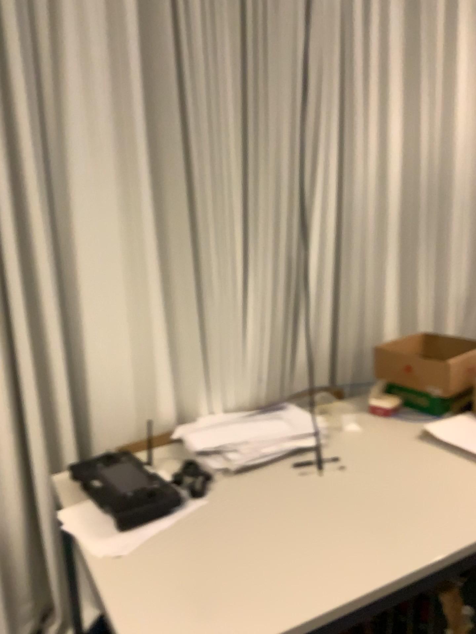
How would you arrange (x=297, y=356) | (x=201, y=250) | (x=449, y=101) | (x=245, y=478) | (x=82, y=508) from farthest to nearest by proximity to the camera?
(x=449, y=101) → (x=297, y=356) → (x=201, y=250) → (x=245, y=478) → (x=82, y=508)

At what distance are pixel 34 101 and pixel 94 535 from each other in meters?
1.16

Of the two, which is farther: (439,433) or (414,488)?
(439,433)

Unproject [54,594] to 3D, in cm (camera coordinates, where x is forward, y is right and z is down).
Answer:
(168, -58, 88)

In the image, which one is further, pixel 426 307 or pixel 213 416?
pixel 426 307

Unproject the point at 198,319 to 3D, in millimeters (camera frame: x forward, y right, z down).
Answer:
(1853, -140, 15)

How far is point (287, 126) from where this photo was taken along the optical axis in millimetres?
1852

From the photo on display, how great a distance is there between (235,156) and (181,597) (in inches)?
51.6

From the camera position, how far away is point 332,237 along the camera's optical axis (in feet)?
6.76

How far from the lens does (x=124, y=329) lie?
176 centimetres

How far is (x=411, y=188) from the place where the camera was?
223 cm

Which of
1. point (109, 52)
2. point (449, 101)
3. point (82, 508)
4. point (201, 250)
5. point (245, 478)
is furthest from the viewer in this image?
point (449, 101)

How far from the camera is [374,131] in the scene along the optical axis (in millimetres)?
2082

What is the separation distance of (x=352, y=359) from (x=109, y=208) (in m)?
1.18

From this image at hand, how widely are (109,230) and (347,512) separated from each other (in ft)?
3.50

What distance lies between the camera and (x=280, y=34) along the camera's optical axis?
5.79 feet

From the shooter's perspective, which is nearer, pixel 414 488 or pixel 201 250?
pixel 414 488

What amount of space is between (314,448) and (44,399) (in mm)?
863

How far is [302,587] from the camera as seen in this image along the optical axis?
1025mm

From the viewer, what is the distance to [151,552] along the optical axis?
1138 millimetres

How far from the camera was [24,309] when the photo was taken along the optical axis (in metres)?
1.57

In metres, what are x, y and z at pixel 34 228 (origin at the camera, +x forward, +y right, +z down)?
(1.49, -0.57, -0.24)

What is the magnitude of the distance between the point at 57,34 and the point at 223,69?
50cm
